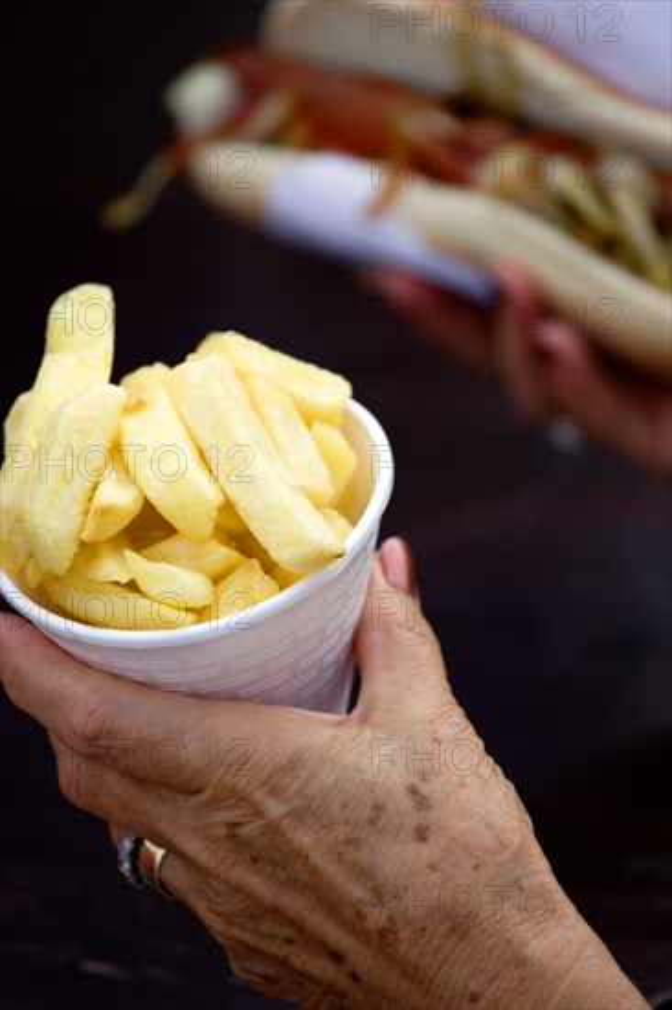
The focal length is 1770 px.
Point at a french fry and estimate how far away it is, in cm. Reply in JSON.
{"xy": [259, 474], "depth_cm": 41.8}
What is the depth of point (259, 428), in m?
0.43
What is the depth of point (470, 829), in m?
0.44
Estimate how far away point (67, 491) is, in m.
0.42
